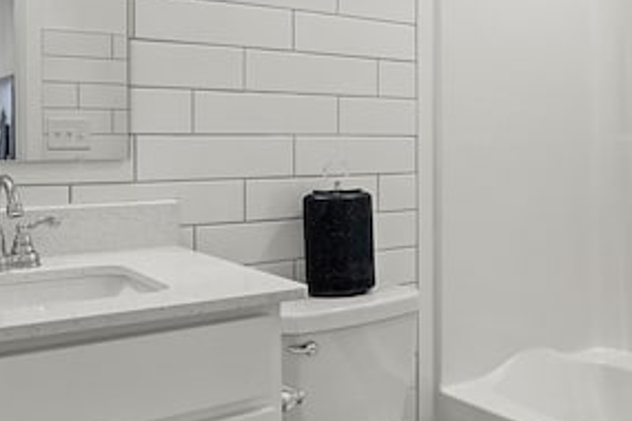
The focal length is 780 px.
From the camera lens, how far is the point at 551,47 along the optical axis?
2.45m

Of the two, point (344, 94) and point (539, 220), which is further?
point (539, 220)

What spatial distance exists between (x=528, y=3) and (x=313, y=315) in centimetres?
127

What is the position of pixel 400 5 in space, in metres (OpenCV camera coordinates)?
(0.23, -0.57, 2.11)

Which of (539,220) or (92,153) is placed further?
(539,220)

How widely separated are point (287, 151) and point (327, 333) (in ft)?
1.56

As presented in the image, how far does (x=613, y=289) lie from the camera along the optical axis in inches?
103

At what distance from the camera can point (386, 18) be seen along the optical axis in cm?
209

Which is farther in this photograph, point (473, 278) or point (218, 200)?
point (473, 278)

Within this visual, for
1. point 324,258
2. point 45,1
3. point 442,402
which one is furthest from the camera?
point 442,402

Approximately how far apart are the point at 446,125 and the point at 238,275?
3.33 feet

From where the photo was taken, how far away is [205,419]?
1249 mm

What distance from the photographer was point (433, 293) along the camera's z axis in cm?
224

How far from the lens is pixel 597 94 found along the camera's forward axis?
2598mm

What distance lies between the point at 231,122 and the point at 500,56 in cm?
92

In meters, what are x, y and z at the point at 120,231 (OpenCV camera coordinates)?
(-0.42, 0.04, 1.71)

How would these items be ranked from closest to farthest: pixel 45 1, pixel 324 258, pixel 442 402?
pixel 45 1 < pixel 324 258 < pixel 442 402

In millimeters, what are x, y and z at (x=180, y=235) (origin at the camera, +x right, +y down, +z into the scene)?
(-306, 53, 1814)

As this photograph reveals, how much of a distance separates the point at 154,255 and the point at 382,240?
70 centimetres

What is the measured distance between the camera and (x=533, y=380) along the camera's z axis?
2.40 metres

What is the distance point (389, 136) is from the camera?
2.13 m

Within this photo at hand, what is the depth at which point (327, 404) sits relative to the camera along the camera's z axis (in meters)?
1.78

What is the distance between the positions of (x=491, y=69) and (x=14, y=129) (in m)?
1.35
